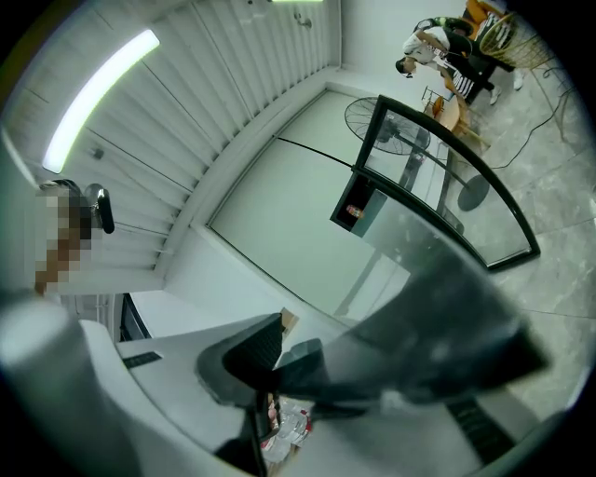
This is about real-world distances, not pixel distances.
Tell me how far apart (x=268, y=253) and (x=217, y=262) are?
25.53 inches

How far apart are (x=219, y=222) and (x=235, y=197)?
0.403 meters

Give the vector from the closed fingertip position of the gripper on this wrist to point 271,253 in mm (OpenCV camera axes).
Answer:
(-308, 109, 1492)

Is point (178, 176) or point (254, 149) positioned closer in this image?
point (178, 176)

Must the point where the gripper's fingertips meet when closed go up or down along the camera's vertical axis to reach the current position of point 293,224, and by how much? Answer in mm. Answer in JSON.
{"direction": "up", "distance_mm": 225}

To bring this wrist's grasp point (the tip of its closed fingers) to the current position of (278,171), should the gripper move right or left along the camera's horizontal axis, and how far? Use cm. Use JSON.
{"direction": "left", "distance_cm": 25.9}

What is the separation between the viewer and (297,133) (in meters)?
1.829

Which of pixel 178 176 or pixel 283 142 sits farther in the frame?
pixel 283 142

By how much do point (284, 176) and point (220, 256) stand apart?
129.5 cm

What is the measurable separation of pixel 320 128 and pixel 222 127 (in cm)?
140.4

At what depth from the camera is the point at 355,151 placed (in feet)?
5.322

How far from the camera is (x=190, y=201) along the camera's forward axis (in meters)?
1.587

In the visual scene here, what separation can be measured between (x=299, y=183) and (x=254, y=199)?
618mm

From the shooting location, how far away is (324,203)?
1582mm

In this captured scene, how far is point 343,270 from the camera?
1431mm

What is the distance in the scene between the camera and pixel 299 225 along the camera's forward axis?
159.3 cm

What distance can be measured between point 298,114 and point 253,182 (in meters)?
1.455

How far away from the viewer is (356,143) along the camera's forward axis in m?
1.635

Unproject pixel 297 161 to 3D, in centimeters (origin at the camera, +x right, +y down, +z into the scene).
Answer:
(-1.6, -105.3, 174.2)

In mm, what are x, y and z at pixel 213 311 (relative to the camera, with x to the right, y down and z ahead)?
(-1054, 891, 1475)

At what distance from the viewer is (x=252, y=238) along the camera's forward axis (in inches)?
65.66

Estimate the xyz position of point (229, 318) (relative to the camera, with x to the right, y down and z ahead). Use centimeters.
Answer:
(-81.2, 92.0, 142.7)

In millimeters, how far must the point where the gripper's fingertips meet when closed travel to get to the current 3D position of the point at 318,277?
1421

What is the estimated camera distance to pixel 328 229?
1534mm
